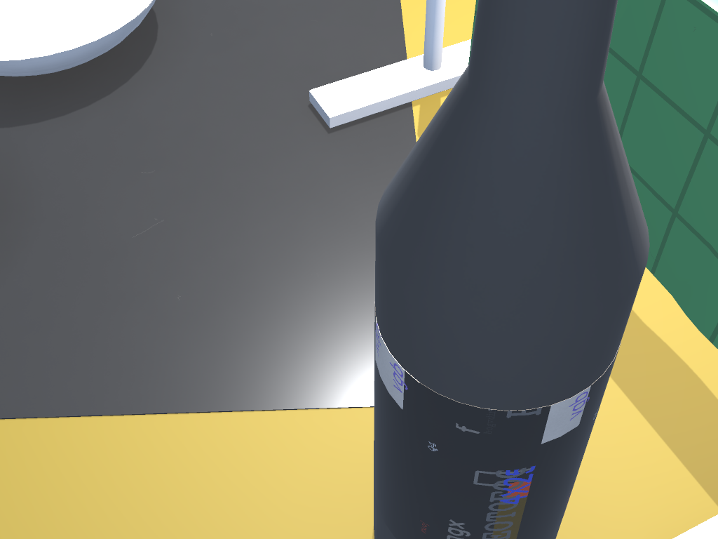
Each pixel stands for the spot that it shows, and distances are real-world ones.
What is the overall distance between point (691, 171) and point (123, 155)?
0.331 metres

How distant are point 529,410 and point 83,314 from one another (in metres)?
0.288

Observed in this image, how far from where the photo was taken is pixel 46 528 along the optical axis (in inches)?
15.87

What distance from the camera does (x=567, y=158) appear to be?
8.60 inches

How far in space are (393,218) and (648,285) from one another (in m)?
0.280

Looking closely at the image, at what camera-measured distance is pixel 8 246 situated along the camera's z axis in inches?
20.19

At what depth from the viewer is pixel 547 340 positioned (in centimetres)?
24.1

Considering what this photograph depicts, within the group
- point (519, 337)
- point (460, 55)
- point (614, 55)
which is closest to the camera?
point (519, 337)

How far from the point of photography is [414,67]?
59.7cm

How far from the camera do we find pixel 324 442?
43.0 centimetres

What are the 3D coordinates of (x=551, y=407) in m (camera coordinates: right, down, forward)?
(0.055, 0.039, 0.266)

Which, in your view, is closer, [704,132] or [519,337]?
[519,337]

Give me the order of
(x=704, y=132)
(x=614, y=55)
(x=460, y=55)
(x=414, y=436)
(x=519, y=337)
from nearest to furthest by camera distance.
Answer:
1. (x=519, y=337)
2. (x=414, y=436)
3. (x=704, y=132)
4. (x=614, y=55)
5. (x=460, y=55)

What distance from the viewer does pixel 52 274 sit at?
0.499 m

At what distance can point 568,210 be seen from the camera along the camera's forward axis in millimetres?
224

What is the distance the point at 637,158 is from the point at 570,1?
237 millimetres

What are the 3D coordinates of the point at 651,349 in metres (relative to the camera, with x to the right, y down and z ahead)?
(0.145, 0.040, 0.463)

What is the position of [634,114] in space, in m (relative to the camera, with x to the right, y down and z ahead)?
(0.120, -0.067, 0.408)

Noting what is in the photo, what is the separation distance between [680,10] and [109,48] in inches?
14.42

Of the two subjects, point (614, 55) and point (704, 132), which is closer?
point (704, 132)

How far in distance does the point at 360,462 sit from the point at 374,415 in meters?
0.099

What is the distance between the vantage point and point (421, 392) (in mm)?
273
